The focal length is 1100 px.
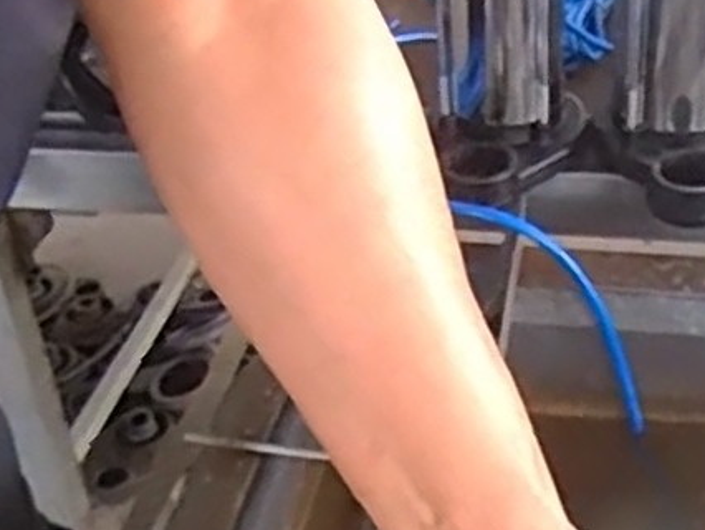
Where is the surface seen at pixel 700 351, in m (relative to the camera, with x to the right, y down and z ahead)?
(0.224, 0.056, 0.688)

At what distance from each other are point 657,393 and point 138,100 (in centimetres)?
44.5

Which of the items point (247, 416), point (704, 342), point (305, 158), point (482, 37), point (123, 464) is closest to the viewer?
point (305, 158)

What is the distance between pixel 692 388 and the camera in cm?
70.6

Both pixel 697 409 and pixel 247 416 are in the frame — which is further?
pixel 697 409

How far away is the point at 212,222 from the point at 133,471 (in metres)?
1.319

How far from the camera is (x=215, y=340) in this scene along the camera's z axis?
174.2 cm

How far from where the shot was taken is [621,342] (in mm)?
696

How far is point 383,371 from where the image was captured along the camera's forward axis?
395 mm

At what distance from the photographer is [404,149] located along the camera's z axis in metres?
0.408

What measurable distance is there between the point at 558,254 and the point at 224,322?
3.755 ft

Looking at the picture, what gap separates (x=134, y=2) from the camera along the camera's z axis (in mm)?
385

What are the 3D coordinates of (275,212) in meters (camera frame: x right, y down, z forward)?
(-0.027, -0.018, 0.389)

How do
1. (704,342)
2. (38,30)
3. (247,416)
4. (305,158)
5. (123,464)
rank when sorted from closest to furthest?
(38,30)
(305,158)
(247,416)
(704,342)
(123,464)

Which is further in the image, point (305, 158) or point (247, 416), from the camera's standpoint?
point (247, 416)

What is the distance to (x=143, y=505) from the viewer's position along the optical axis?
4.727 ft

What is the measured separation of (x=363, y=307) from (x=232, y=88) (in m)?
0.089

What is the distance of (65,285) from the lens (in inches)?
76.23

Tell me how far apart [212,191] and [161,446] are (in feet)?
4.392

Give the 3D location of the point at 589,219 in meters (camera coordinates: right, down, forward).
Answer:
(0.175, -0.033, 0.793)

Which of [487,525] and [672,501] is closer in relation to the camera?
[487,525]

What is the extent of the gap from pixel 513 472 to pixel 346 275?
93 mm

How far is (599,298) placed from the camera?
672mm
